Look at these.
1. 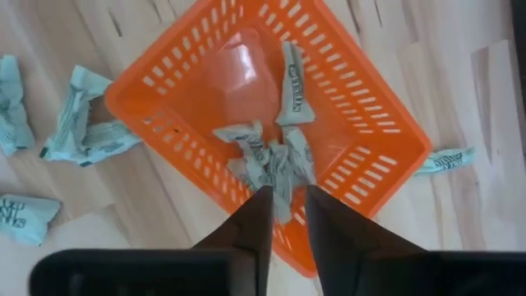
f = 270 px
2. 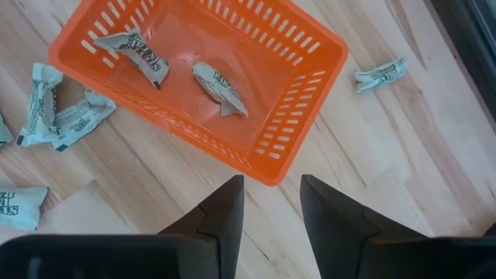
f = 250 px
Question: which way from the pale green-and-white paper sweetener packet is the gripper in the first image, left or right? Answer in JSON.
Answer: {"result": "right"}

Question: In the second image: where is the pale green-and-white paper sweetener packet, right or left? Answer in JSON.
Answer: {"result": "left"}

